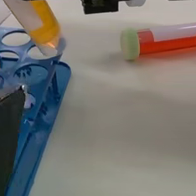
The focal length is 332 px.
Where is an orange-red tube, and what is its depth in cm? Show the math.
Pixel: (174, 38)
Opposite edges: (171, 26), (173, 51)
Size in the image = sqrt((173 - 171)**2 + (51 - 26)**2) = 25 px
Actual size ~ 2.8 cm
Depth = focal length * actual size / size in the image = 332 * 2.8 / 25 = 37.2 cm
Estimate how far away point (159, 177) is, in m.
0.254
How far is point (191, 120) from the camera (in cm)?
29.9
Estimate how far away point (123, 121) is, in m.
0.302
